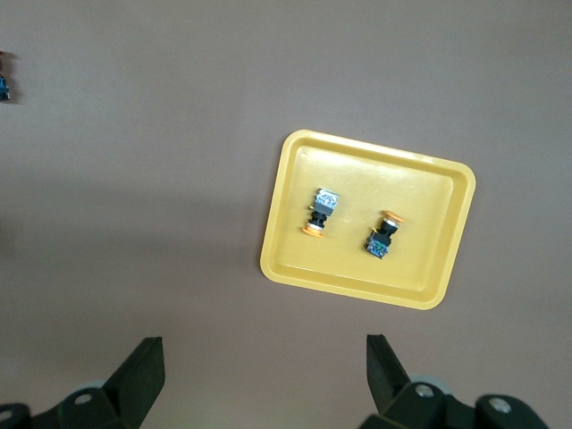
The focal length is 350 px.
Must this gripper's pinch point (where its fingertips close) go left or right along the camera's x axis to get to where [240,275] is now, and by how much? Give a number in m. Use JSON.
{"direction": "left", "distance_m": 0.075}

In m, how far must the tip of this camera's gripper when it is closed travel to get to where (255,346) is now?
0.521

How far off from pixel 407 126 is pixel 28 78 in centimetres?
64.5

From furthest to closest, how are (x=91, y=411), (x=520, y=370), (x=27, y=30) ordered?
(x=520, y=370), (x=27, y=30), (x=91, y=411)

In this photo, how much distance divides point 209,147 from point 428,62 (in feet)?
1.300

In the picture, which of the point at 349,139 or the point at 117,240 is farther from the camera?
the point at 117,240

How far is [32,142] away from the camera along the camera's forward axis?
58.8cm

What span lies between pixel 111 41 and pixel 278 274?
0.479 meters

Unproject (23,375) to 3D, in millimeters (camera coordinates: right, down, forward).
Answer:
(-503, 304, 653)

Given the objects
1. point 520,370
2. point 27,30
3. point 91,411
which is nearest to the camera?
point 91,411

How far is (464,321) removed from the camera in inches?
25.37

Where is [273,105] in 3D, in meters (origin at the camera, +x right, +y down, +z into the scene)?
(-0.024, -0.187, 0.584)

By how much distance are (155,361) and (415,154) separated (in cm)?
54.2

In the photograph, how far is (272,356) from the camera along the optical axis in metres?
0.652

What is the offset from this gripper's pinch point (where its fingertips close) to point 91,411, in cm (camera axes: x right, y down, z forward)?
(-4.5, -0.4, -6.7)

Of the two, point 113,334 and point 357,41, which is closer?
point 357,41

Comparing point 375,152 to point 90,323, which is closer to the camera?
point 375,152

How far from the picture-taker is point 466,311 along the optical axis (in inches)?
25.25

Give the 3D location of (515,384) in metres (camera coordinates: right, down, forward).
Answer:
(0.441, 0.328, 0.665)

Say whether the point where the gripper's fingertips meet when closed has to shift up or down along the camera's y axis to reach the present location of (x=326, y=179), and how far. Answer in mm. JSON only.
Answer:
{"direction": "up", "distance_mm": 124}

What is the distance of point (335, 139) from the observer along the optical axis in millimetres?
573

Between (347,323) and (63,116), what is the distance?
619 mm

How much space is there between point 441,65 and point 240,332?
586mm

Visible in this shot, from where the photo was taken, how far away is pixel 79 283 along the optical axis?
2.055ft

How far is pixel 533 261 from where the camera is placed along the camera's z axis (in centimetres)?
62.8

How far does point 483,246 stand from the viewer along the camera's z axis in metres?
0.623

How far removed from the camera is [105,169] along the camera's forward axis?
0.596 m
